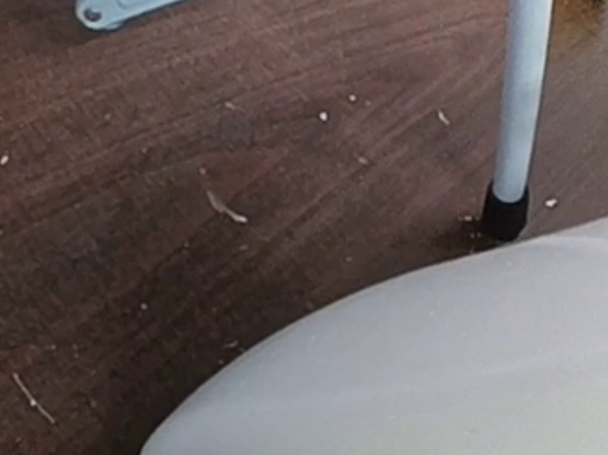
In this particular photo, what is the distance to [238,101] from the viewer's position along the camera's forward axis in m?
0.249

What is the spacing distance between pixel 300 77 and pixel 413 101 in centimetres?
5.8

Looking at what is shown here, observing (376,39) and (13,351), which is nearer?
(13,351)

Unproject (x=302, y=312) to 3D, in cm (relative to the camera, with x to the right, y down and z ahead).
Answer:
(-0.1, 2.9, 21.1)

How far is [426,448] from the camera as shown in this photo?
88 mm

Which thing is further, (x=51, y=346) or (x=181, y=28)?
(x=181, y=28)

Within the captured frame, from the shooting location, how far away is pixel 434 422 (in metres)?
0.087

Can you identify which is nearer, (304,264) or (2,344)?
(2,344)

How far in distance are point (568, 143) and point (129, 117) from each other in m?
0.240

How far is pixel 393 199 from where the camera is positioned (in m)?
0.254

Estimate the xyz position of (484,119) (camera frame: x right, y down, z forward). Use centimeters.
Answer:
(9.2, -5.6, 30.9)

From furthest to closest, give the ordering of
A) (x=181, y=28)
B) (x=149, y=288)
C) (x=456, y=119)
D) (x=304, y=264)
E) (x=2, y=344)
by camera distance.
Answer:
1. (x=456, y=119)
2. (x=181, y=28)
3. (x=304, y=264)
4. (x=149, y=288)
5. (x=2, y=344)

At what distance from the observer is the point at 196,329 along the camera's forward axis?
0.633 feet

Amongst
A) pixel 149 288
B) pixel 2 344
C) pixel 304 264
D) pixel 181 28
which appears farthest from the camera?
pixel 181 28

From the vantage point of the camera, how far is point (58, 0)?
24.1cm

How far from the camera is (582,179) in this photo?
32.2 cm

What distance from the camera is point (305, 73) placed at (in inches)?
10.73

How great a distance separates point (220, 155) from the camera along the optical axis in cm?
23.1

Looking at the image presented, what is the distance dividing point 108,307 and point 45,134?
0.227ft

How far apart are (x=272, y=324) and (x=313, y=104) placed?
4.10 inches

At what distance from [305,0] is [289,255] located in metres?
0.148

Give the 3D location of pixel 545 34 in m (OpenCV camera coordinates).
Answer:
(0.077, -0.062, 0.184)

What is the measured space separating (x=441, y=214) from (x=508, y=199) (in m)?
0.030
